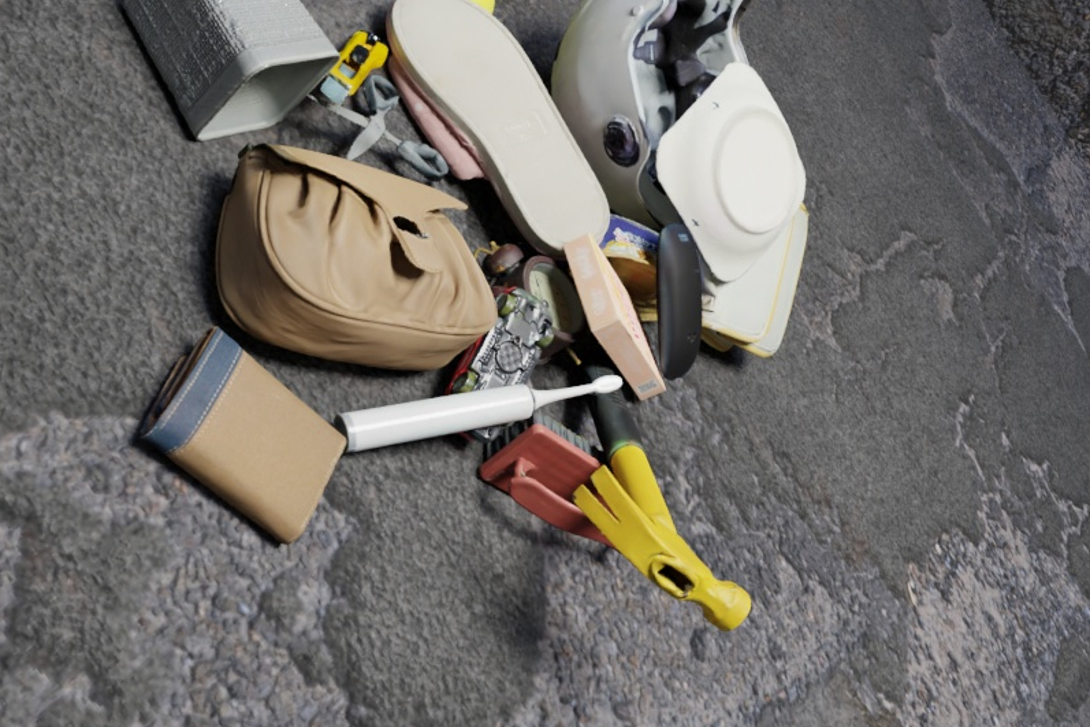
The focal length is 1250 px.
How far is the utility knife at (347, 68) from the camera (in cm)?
96.9
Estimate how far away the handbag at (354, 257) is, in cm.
85.8
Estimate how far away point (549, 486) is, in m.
0.90
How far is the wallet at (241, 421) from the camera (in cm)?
76.2
